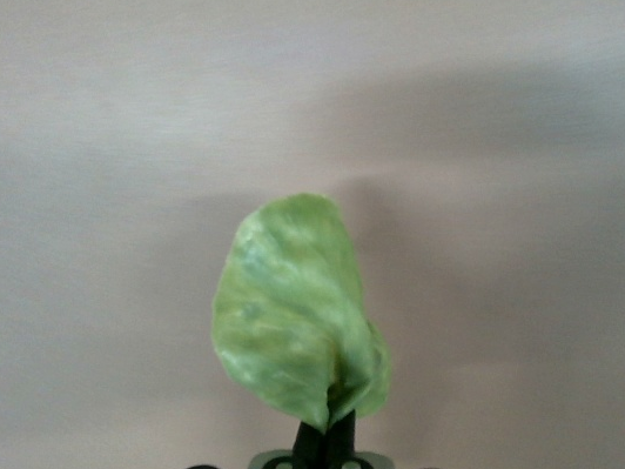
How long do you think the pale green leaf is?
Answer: It comes to about 7.3 centimetres.
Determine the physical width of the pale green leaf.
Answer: Maybe 5.1 centimetres.
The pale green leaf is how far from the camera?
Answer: That's 14.5 centimetres.
